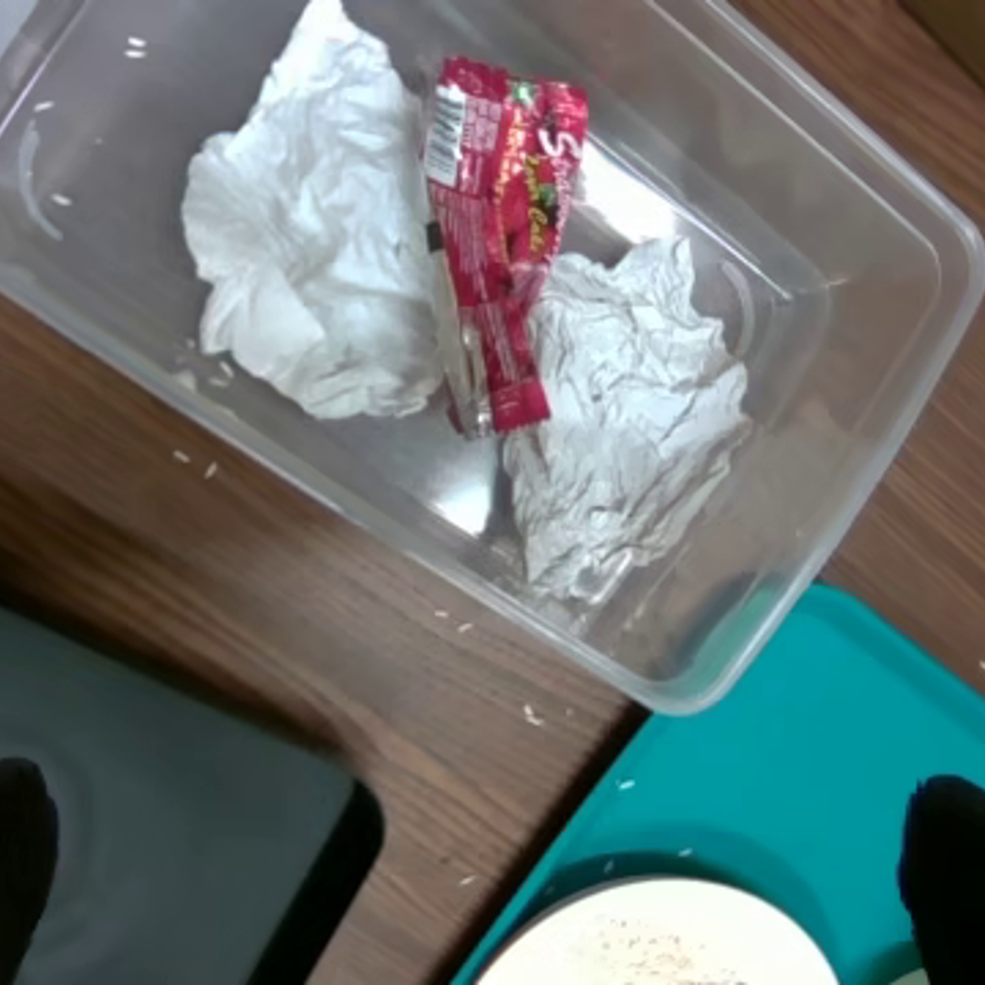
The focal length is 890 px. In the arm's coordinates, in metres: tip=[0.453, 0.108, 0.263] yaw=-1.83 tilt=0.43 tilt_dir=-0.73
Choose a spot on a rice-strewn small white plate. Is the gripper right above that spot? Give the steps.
Rice-strewn small white plate: pixel (658, 931)
Spot straight below the gripper: (344, 529)
Offset right in the image ≈ 0.135 m
Offset up in the image ≈ -0.179 m
Image right, in the arm's axes = (cos(yaw), sin(yaw)) = (cos(-1.83), sin(-1.83)) = (-0.256, -0.967)
Image up, in the arm's axes = (-sin(yaw), cos(yaw)) = (0.967, -0.256)
Move = offset right × image right + offset up × image up = 0.135 × (-0.256, -0.967) + (-0.179) × (0.967, -0.256) = (-0.208, -0.085) m
Target = tip + move = (0.453, 0.108) + (-0.208, -0.085) = (0.245, 0.023) m
Distance to move = √((-0.208)² + (-0.085)²) = 0.225 m
Lined up (within 0.02 m)? 0.225 ≥ 0.02, so no
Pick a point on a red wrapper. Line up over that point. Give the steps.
Red wrapper: pixel (507, 135)
Spot straight below the gripper: (344, 529)
Offset right in the image ≈ 0.058 m
Offset up in the image ≈ 0.149 m
Image right, in the arm's axes = (cos(yaw), sin(yaw)) = (cos(-1.83), sin(-1.83)) = (-0.256, -0.967)
Image up, in the arm's axes = (-sin(yaw), cos(yaw)) = (0.967, -0.256)
Move = offset right × image right + offset up × image up = 0.058 × (-0.256, -0.967) + 0.149 × (0.967, -0.256) = (0.129, -0.094) m
Target = tip + move = (0.453, 0.108) + (0.129, -0.094) = (0.582, 0.014) m
Distance to move = √(0.129² + (-0.094)²) = 0.160 m
Already lined up (within 0.02 m)? 0.160 ≥ 0.02, so no
